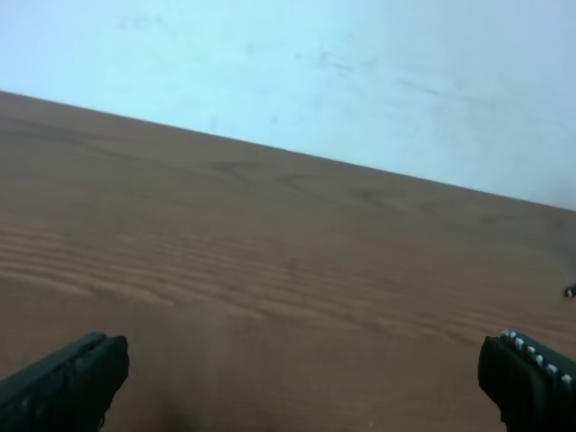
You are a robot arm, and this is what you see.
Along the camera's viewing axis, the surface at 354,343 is 315 mm out.
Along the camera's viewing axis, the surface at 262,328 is 309 mm out.
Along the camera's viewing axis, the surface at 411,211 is 534 mm out.
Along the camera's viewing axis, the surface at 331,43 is 525 mm out.
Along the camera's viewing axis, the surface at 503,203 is 633 mm out.
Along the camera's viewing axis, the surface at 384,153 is 612 mm out.
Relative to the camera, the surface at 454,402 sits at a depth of 287 mm.
